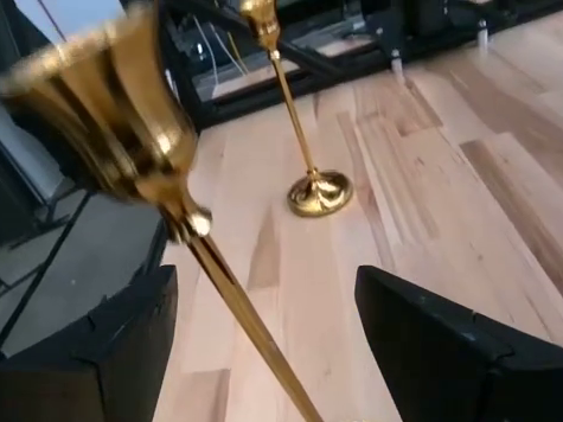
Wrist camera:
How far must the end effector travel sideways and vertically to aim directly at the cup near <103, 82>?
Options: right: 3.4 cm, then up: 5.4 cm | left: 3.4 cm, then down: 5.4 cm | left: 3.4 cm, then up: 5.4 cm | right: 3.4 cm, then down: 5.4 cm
left: 3.4 cm, then up: 5.4 cm
